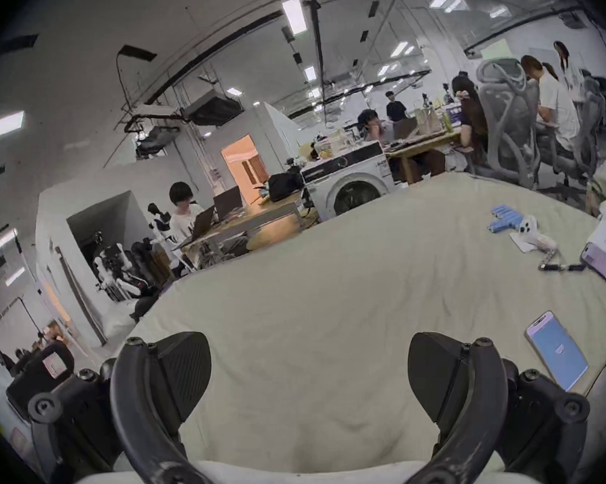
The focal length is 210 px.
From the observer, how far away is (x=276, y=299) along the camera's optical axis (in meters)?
0.637

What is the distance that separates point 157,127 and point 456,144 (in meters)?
6.187

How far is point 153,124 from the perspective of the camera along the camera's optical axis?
4037 mm

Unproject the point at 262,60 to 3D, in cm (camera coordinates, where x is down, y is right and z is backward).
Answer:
(-575.4, -132.0, -483.7)

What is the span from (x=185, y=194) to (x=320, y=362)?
1.821 m

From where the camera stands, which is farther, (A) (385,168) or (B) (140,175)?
(B) (140,175)

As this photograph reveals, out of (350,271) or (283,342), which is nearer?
(283,342)

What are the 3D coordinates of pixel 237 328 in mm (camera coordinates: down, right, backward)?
(263, -200, -577)

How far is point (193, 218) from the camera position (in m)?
1.779

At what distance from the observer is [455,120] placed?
119.4 cm

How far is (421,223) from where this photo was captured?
2.102ft

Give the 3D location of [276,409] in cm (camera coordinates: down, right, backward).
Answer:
(30.8, -5.0, -29.8)

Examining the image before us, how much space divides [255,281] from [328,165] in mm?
908

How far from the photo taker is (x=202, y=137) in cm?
553.3

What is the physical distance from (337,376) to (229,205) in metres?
1.620

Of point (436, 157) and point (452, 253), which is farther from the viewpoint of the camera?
point (436, 157)

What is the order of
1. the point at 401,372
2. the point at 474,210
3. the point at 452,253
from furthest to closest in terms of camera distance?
1. the point at 474,210
2. the point at 452,253
3. the point at 401,372

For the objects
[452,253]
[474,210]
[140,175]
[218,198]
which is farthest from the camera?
[140,175]

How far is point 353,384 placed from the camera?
0.294 meters

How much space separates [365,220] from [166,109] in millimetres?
4967

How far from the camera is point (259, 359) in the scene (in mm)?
432

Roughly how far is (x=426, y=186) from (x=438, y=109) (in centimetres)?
79.4

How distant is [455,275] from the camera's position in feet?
1.246
